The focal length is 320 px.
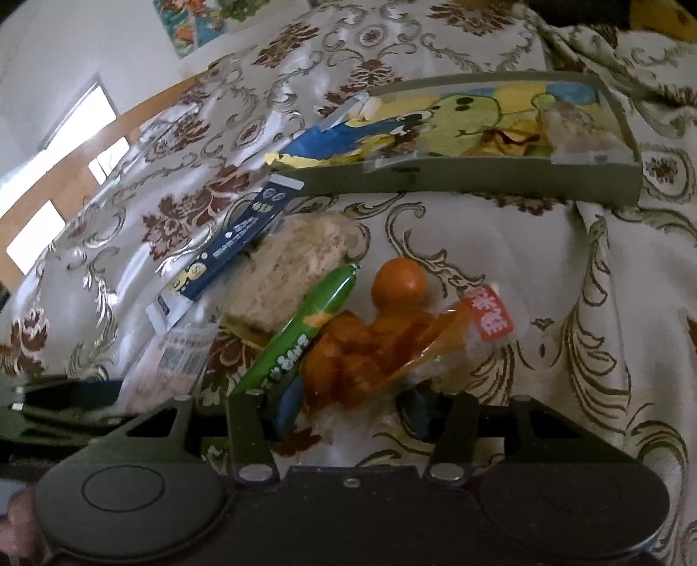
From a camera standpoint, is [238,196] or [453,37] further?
[453,37]

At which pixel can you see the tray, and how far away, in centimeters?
(479,178), 21.3 centimeters

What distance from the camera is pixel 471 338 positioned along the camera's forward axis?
0.399 feet

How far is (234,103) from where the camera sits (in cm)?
51.7

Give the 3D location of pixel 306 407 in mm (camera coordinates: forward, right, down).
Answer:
(168, -25, 58)

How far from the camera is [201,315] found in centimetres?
23.7

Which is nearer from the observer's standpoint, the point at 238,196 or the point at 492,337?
the point at 492,337

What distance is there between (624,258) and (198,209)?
40.4 cm

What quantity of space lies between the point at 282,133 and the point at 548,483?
0.531 meters

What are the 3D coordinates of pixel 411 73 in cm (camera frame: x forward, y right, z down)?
(43.3, 9.6, -37.1)

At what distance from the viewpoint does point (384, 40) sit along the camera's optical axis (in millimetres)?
459

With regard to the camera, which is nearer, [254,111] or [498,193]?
[498,193]

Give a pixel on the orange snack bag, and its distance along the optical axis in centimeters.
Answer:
(370, 352), 15.8 centimeters

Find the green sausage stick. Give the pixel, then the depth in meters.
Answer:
(300, 330), 0.174 meters

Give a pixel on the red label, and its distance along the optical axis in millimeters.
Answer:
(490, 318), 121 millimeters

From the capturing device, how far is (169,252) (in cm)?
30.8

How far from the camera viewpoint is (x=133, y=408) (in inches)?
7.15

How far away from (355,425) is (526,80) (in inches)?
17.76

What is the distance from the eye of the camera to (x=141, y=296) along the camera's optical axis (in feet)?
0.828

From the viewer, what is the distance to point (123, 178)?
1.405 feet

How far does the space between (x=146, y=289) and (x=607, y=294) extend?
13.34 inches
